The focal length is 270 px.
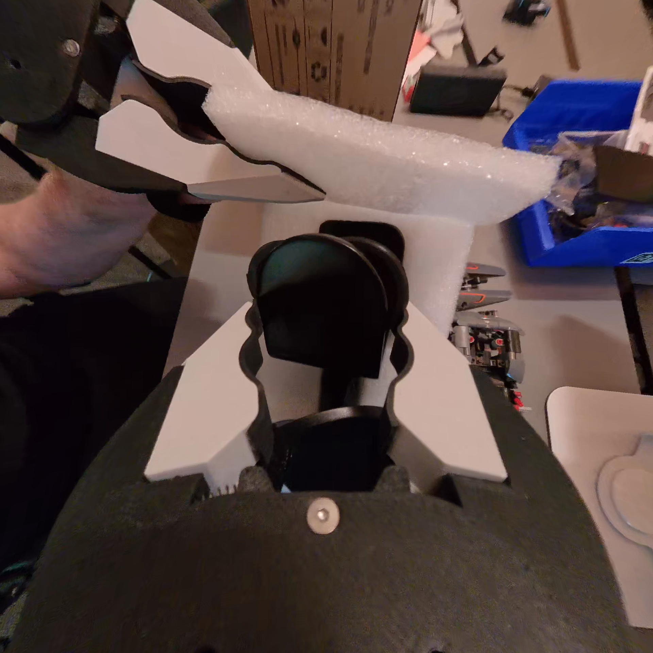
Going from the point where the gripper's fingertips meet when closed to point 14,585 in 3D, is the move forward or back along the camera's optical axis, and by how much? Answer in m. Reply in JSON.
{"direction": "forward", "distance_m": 0.230}

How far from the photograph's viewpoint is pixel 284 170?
0.416 ft

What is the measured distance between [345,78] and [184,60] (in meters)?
0.18

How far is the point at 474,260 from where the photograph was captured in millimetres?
382

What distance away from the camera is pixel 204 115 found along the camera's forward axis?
5.55 inches

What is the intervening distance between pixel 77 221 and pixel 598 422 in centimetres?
56.3

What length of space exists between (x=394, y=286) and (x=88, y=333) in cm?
53.0

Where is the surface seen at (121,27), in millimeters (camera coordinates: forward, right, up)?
(115, -86, 125)

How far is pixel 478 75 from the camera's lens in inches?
16.02

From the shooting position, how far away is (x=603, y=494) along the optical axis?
0.30 metres

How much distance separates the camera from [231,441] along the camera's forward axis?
6.6 cm

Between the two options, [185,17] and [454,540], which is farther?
[185,17]

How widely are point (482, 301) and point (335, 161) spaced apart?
314 mm

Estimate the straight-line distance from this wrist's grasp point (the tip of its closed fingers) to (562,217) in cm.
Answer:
39.0

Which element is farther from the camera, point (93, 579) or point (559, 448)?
point (559, 448)

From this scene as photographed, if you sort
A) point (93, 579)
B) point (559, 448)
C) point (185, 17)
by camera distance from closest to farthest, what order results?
point (93, 579), point (185, 17), point (559, 448)

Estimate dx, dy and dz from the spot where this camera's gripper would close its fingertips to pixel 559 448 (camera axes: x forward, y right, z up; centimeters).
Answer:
(16.0, 26.6, -15.4)

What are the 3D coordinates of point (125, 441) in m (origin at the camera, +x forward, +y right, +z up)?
(0.066, -0.048, -0.028)

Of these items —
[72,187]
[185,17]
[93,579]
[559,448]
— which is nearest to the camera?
[93,579]

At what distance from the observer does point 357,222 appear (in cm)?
15.1

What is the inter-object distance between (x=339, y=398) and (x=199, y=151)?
15.4cm

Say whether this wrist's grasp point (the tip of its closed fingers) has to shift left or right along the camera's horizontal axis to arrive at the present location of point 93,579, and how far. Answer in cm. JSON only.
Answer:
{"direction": "left", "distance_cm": 3.9}

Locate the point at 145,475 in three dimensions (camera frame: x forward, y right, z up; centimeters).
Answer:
(5.9, -3.9, -3.2)

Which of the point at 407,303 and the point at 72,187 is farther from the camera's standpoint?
the point at 72,187

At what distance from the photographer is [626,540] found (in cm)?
28.8

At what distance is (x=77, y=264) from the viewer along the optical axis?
10.92 inches

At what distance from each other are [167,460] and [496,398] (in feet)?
0.28
